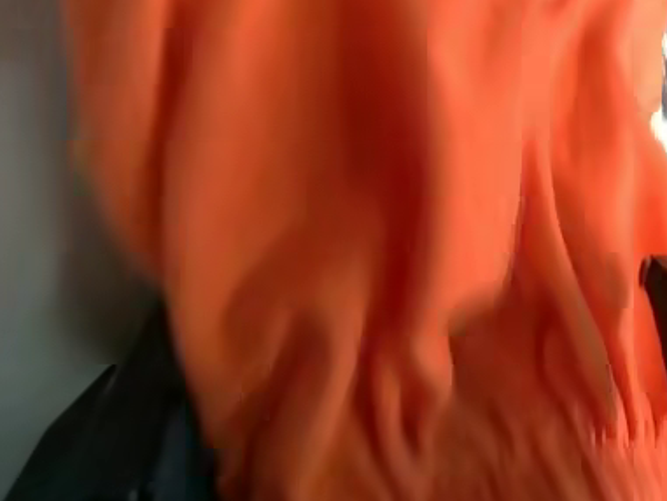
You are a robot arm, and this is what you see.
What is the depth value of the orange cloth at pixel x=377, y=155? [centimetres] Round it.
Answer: ~7 cm
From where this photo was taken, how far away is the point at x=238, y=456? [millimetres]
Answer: ~75 mm
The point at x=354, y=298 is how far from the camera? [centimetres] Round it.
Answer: ~7 cm
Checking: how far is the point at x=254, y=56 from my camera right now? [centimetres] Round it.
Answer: ~7 cm
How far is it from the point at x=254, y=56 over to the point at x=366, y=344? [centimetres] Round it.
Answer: ~3 cm
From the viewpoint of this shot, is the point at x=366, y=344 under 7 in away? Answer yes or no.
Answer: Yes
